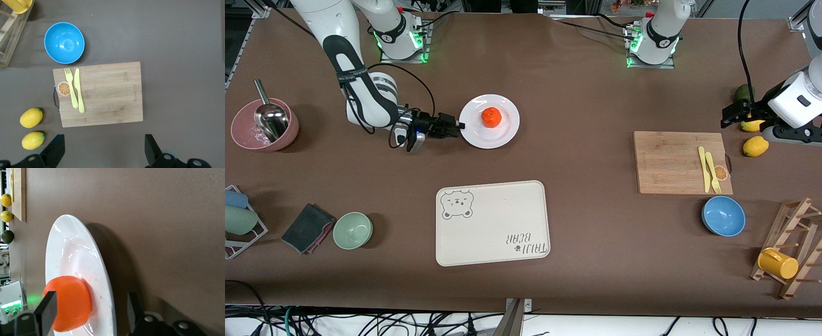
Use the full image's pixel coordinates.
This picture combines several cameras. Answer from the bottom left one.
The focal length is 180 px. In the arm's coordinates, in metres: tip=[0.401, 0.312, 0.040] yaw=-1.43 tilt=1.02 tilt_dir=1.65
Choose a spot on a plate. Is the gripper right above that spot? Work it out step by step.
Plate: pixel (94, 266)
Where the gripper would land: (131, 290)
Gap right in the picture ≈ -0.064 m
Gap up in the picture ≈ 0.014 m
Picture right, in the arm's axes = (cos(yaw), sin(yaw)) = (cos(-1.43), sin(-1.43)) = (0.140, -0.990)
Picture up, in the arm's axes = (-sin(yaw), cos(yaw)) = (0.990, 0.140)
Move = gap right * picture right + gap up * picture up = -0.064 * (0.140, -0.990) + 0.014 * (0.990, 0.140) = (0.005, 0.065) m
New position = tip + move = (0.401, 0.312) + (0.005, 0.065) = (0.406, 0.377) m
Distance to move = sqrt(0.005^2 + 0.065^2) = 0.065 m
Lined up (within 0.02 m)? 0.065 >= 0.02, so no
